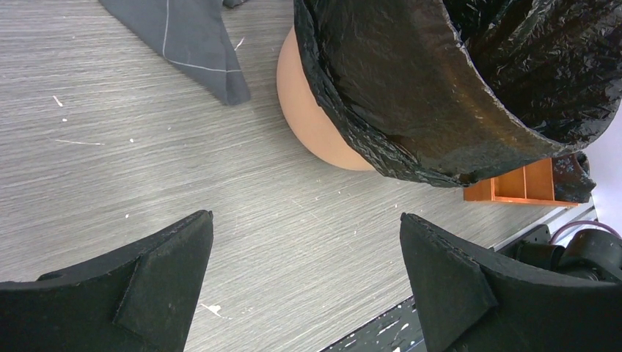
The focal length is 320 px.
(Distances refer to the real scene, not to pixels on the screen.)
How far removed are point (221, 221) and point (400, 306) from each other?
0.28 m

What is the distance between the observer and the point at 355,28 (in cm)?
20.5

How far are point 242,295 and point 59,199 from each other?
7.64 inches

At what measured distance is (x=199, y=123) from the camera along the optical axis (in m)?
0.34

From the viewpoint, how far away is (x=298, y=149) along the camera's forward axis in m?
0.39

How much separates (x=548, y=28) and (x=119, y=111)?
41.2cm

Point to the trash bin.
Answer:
(312, 110)

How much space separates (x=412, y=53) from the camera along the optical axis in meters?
0.18

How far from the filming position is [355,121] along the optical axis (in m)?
0.24

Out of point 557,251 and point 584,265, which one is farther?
point 557,251

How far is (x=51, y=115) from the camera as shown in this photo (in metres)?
0.28

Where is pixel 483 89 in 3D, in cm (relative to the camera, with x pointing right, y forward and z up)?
(9.1, 16.6, 4.7)

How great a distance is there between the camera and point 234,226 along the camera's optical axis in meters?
0.34

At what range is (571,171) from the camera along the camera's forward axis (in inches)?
21.02

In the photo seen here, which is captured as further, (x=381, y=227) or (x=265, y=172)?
(x=381, y=227)

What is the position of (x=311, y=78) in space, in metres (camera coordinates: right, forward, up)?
(0.000, 0.259, 0.082)

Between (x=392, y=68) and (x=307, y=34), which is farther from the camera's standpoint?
(x=307, y=34)

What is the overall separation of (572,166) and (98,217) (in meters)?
0.69
